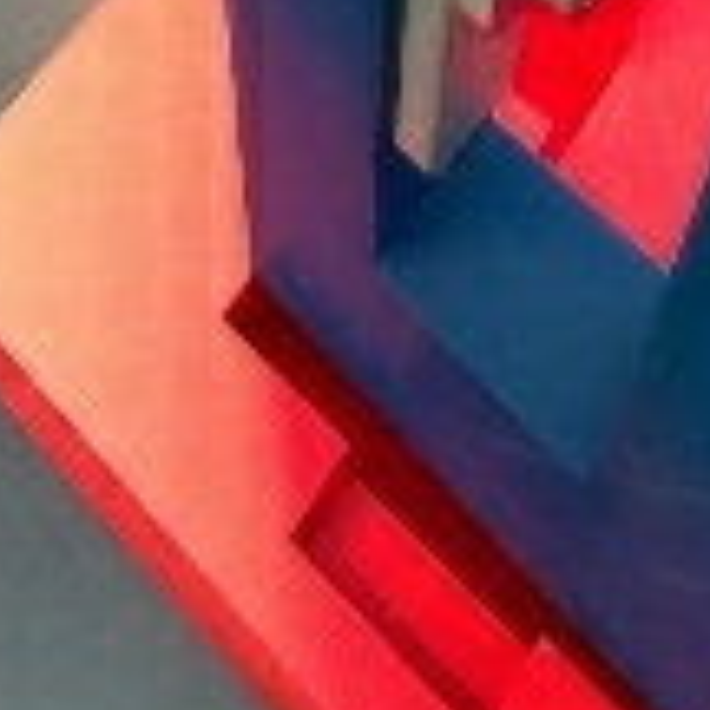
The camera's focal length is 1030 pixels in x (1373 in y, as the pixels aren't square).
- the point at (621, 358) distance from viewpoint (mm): 158
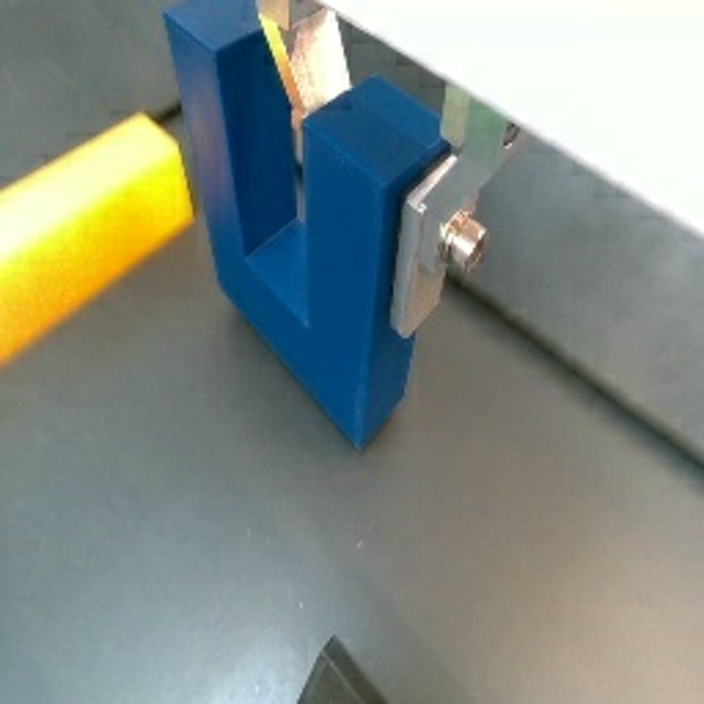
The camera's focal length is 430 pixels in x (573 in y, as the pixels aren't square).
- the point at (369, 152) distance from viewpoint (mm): 119
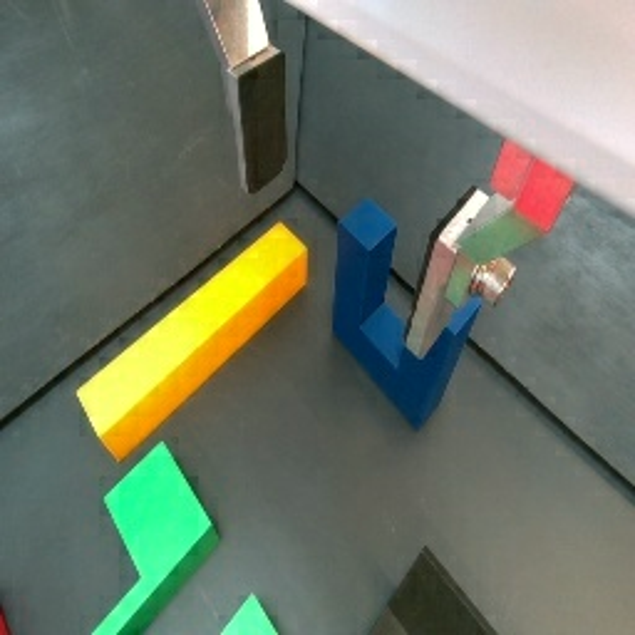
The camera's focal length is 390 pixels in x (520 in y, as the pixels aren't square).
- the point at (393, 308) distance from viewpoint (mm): 368
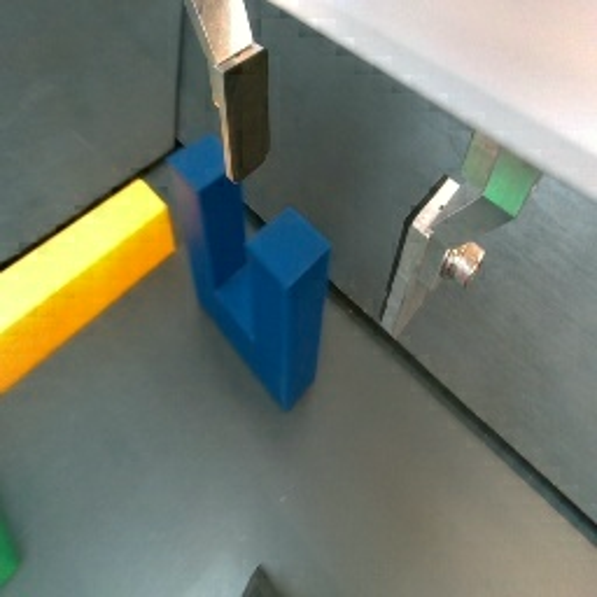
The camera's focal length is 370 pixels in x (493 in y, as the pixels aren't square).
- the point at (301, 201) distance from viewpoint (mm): 305
